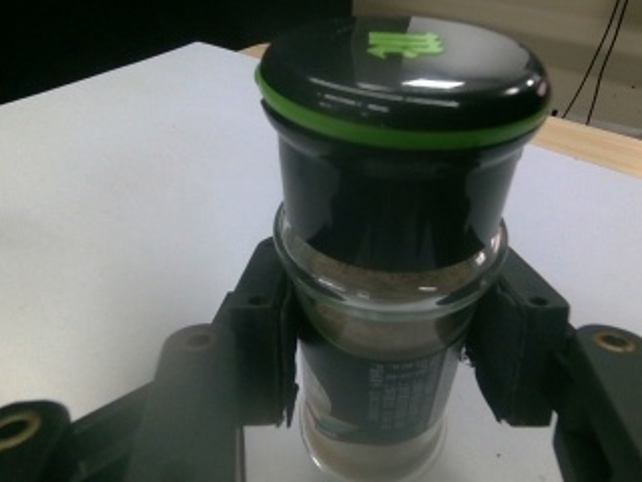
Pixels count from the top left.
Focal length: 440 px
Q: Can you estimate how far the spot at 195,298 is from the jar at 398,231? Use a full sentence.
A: The real-world distance between the jar at 398,231 and the spot at 195,298 is approximately 6.1 inches.
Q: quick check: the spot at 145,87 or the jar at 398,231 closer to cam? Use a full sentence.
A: Between the spot at 145,87 and the jar at 398,231, the one that comes first in depth is the jar at 398,231.
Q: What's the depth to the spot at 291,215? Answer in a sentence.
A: The distance from the camera to the spot at 291,215 comes out to 2.7 inches.
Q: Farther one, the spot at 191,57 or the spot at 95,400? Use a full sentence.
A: Out of the spot at 191,57 and the spot at 95,400, the one further from the camera is the spot at 191,57.
